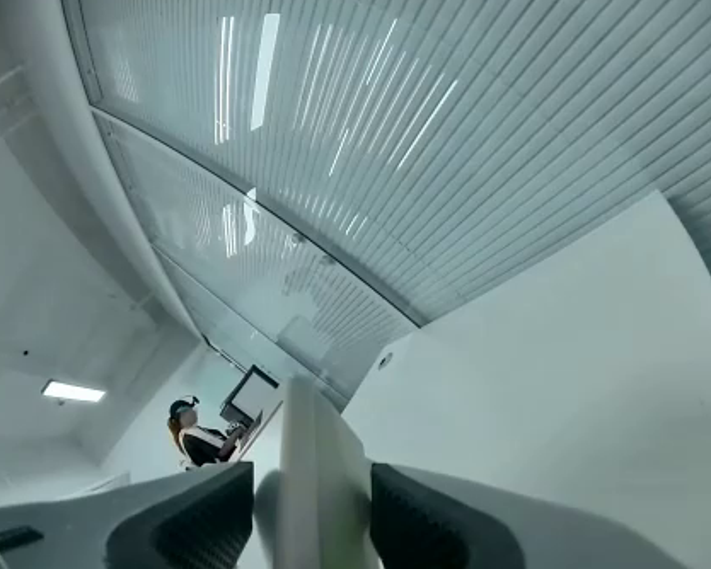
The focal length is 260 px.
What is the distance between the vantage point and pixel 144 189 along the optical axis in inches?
44.34

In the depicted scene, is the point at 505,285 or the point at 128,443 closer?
the point at 505,285

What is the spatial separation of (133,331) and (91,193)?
2.801 metres

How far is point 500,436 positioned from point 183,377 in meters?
4.909

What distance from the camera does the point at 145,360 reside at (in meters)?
3.494

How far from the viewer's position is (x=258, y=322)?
5.118 ft

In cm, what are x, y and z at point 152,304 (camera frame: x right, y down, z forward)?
(-340.6, 21.7, 353.3)

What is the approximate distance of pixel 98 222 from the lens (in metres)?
1.962

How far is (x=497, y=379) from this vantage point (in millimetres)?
342

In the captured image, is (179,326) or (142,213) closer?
(142,213)

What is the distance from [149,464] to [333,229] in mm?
5018

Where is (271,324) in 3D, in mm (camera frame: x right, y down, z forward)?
(-493, 232, 1456)

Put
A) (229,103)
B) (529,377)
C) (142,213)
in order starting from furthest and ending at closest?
(142,213) > (229,103) > (529,377)

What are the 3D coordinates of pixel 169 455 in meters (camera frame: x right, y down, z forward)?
(-3.077, 2.829, 2.993)

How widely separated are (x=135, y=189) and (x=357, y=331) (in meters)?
1.514

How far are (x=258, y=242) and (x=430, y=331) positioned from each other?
67.1cm

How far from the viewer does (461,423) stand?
1.083 feet

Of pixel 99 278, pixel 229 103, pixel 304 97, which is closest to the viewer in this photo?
pixel 304 97

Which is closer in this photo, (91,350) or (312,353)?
(312,353)

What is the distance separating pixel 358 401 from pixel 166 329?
4.722 m

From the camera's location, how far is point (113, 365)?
3.052 meters

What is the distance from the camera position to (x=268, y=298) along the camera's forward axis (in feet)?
4.007

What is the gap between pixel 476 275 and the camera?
1.873 feet
